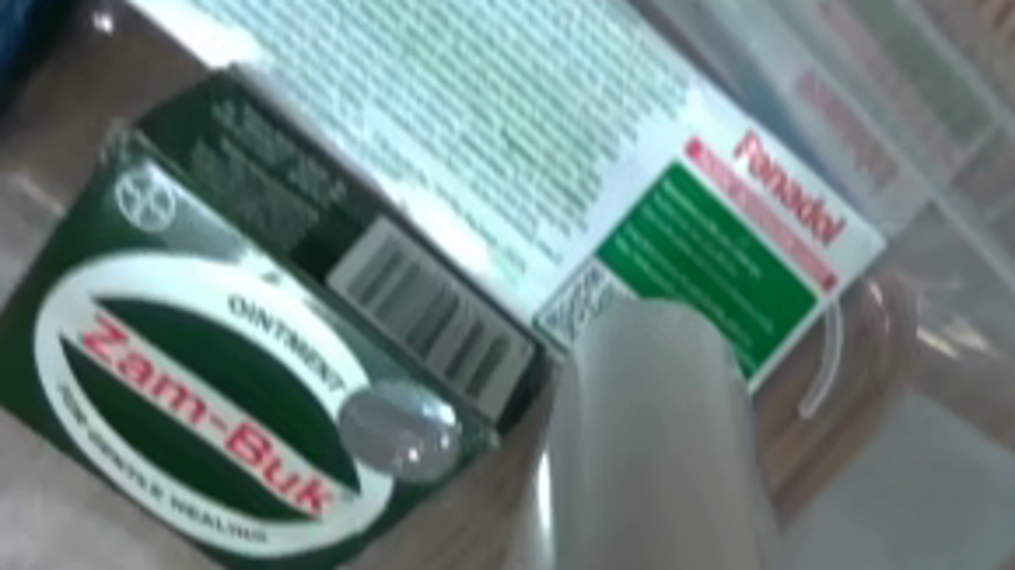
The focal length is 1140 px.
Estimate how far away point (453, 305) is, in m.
0.17
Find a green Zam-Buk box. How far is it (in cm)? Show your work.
Location: (243, 344)
Endpoints: (77, 203), (419, 498)
Size in the image = sqrt((419 - 77)^2 + (498 - 203)^2) = 452 px
Real size ≈ 6.3 cm
Distance = focal length * real size / size in the image = 1140 * 6.3 / 452 = 15.9 cm
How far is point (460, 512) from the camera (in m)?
0.22
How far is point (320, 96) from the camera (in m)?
0.17
